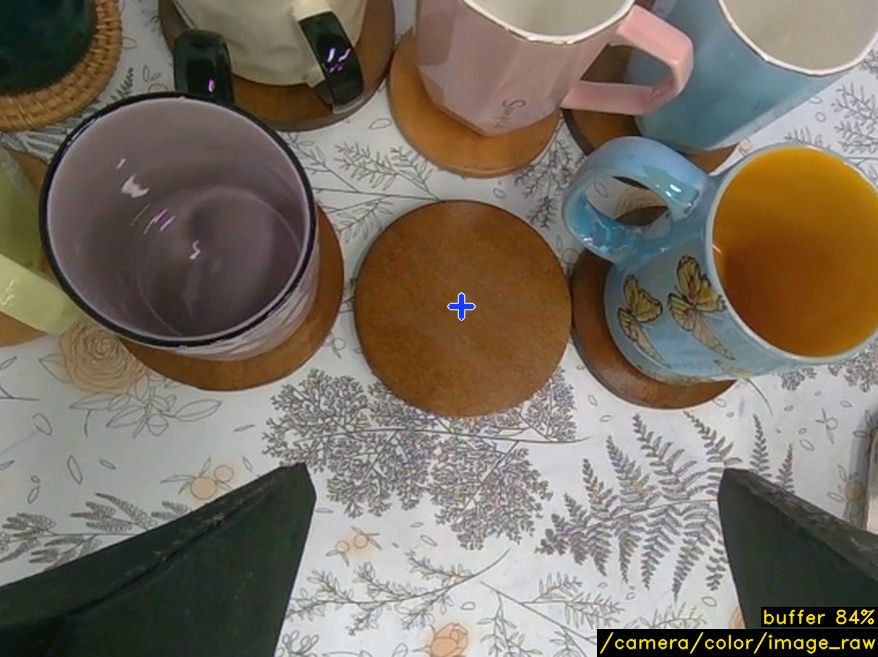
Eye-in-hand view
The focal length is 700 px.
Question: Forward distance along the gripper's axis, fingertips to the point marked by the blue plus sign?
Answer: around 17.6 cm

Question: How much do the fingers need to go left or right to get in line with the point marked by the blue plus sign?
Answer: left by 2.8 cm

